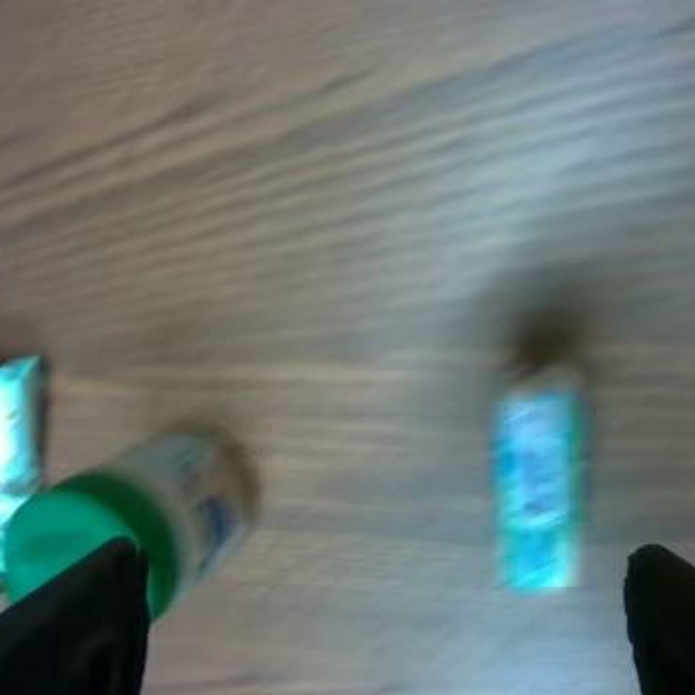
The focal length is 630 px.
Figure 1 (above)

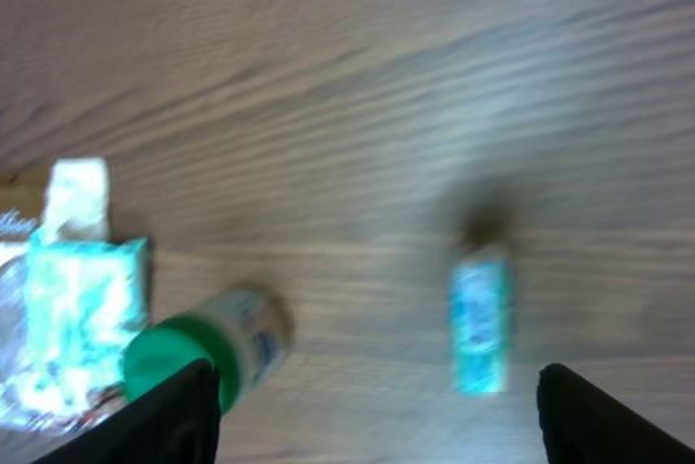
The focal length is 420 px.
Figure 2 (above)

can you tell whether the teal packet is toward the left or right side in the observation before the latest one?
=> Right.
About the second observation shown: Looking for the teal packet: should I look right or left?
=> Right.
